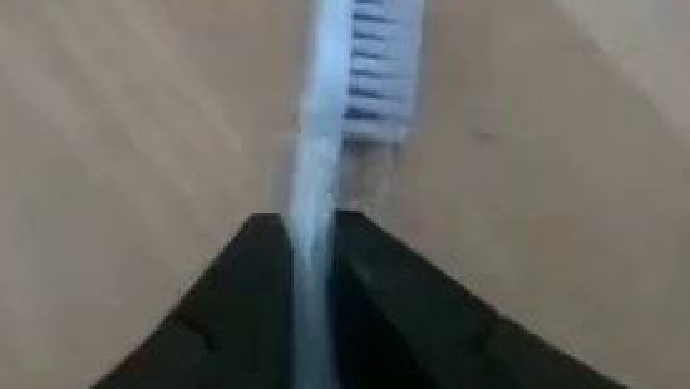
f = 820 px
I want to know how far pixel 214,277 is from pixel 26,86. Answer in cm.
About 4.5 centimetres apart.

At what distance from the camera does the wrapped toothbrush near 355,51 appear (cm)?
Depth: 11.0 centimetres.

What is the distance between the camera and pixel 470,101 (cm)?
It's roughly 11.1 centimetres from the lens.

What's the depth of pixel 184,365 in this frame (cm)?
About 6.5 centimetres.

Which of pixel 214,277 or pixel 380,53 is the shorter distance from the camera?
Closer: pixel 214,277

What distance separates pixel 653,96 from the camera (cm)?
Approximately 11.3 centimetres.

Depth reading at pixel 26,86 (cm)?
That's 10.7 centimetres.

